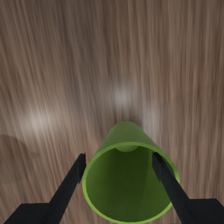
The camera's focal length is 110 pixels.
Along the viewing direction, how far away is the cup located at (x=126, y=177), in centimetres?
14.8 cm

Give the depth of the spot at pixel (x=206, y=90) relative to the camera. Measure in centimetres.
16.9 cm

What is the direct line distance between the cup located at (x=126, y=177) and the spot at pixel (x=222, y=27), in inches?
9.8 in

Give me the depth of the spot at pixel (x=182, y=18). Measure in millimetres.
154 mm

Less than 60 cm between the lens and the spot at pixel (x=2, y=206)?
yes

